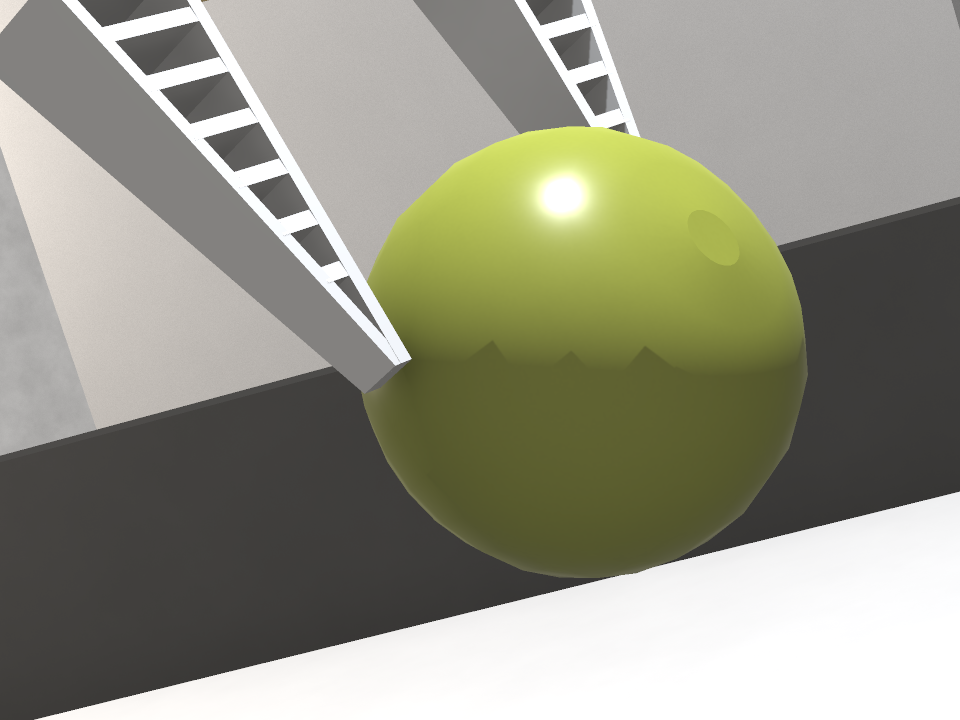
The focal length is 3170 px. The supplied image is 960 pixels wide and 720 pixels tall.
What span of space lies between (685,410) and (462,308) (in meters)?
0.042

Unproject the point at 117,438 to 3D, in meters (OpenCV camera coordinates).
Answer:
(-0.193, 0.042, 1.693)

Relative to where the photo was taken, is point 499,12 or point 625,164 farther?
point 499,12

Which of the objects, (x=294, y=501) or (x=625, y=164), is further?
(x=294, y=501)

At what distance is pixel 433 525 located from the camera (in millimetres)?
1671

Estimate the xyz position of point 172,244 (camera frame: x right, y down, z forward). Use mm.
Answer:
(-169, -63, 1740)

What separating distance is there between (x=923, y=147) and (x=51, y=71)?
115.1 cm

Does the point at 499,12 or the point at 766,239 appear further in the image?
the point at 499,12

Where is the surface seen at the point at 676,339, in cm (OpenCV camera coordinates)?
(3.4, -0.4, 54.1)

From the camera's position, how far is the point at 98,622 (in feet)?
5.644

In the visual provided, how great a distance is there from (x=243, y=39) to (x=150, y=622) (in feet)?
1.045

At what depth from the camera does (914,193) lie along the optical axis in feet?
5.436

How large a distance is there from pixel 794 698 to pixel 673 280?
2.787 ft

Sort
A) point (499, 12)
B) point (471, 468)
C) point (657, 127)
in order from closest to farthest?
1. point (471, 468)
2. point (499, 12)
3. point (657, 127)

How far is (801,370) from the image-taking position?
1.863ft

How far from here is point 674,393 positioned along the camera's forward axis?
541 millimetres

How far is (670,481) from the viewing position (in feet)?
1.793

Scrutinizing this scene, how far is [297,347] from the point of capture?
5.712 ft

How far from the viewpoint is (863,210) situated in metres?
1.664

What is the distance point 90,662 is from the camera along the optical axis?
1727 millimetres

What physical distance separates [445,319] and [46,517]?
1.192 metres

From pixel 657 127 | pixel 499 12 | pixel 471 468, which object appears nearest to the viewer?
pixel 471 468
